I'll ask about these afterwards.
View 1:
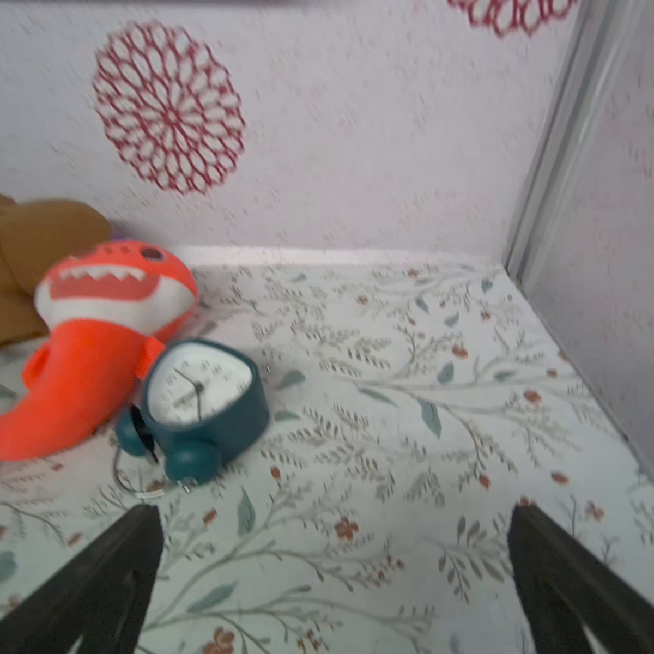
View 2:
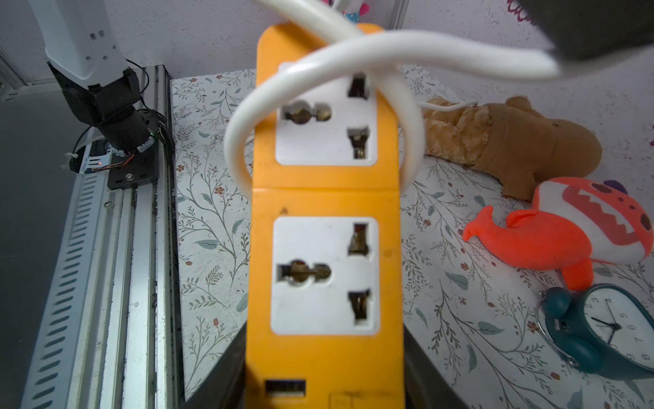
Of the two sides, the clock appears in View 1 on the left.
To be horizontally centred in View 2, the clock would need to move left.
